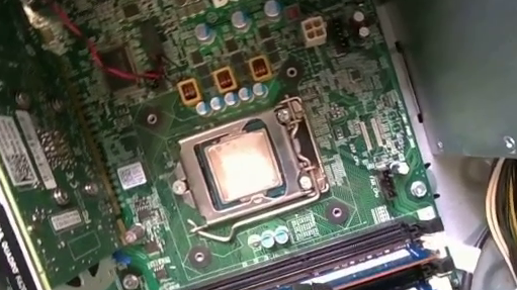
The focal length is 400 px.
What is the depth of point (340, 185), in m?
0.207
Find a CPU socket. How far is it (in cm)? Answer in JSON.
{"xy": [254, 166], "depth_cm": 20.2}
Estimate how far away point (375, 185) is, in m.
0.207
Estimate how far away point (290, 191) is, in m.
0.203
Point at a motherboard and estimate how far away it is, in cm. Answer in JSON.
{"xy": [184, 146], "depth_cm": 20.2}
